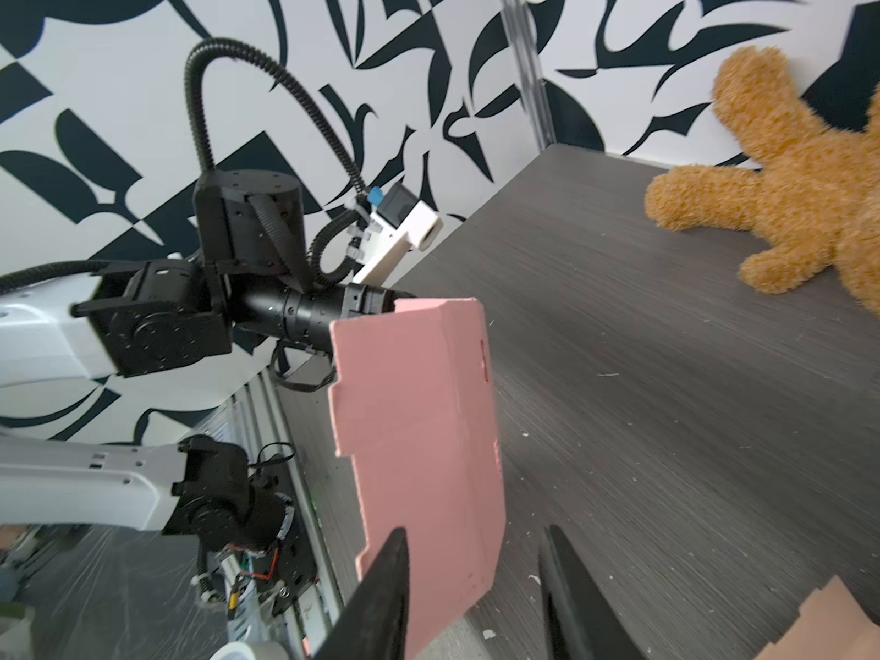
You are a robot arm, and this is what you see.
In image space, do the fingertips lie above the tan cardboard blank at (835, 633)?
Yes.
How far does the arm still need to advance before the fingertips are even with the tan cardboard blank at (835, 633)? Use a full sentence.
In the gripper's forward direction, the gap from the tips to the tan cardboard blank at (835, 633) measures 6.6 cm.
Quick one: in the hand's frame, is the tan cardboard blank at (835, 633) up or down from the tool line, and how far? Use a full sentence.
In the tool frame, the up-or-down offset from the tool line to the tan cardboard blank at (835, 633) is 17.9 cm down.
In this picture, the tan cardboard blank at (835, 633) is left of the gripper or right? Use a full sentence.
The tan cardboard blank at (835, 633) lies to the gripper's right.
